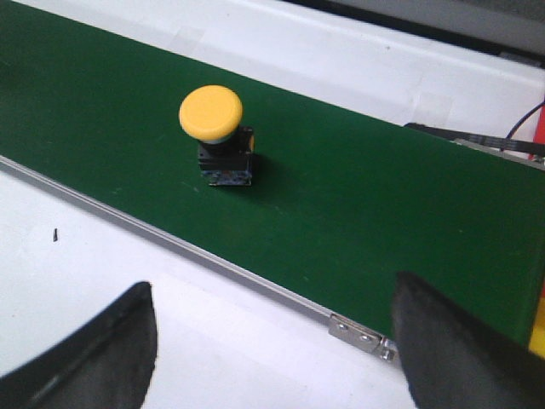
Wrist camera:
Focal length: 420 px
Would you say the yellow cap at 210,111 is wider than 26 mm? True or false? true
